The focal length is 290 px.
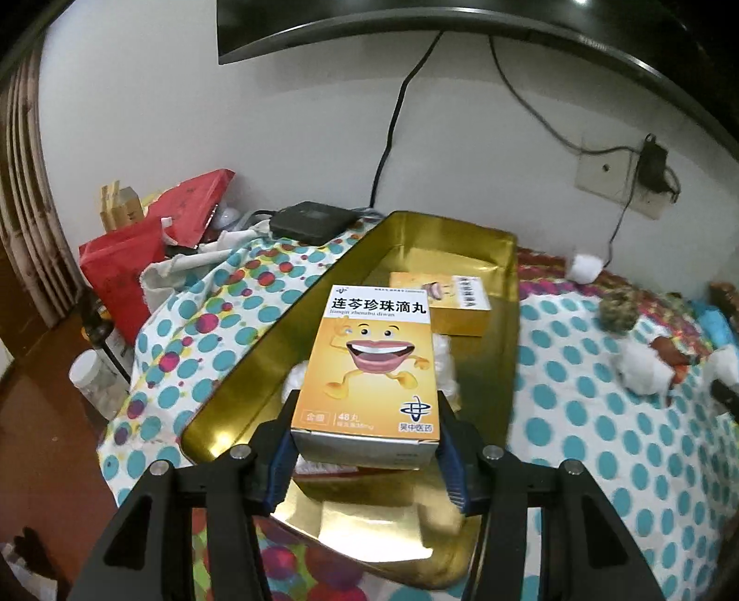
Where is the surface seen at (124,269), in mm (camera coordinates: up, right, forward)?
(52, -345, 292)

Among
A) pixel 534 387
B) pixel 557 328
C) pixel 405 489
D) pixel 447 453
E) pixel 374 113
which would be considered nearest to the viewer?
pixel 447 453

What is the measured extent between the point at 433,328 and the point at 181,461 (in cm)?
23.0

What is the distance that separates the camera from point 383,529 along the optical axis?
12.4 centimetres

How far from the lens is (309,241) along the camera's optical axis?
39.0 centimetres

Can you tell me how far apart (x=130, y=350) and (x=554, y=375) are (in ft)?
1.891

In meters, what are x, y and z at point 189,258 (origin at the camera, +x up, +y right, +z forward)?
(0.061, -0.244, 0.333)

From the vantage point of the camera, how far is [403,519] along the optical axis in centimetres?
12.9

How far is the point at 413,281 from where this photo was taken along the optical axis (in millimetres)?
256

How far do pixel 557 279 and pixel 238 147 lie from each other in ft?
1.928

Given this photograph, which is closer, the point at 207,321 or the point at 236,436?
the point at 236,436

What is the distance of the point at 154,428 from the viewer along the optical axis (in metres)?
0.169

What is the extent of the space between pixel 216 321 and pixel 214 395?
0.508ft

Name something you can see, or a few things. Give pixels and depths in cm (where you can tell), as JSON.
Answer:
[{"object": "gold tin", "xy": [501, 295]}, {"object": "yellow box", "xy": [369, 365], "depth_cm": 10.9}]

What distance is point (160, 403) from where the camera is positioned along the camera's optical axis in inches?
7.45

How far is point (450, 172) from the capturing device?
0.381m

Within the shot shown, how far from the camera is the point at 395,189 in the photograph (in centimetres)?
42.7

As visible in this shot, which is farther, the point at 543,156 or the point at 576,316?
the point at 543,156
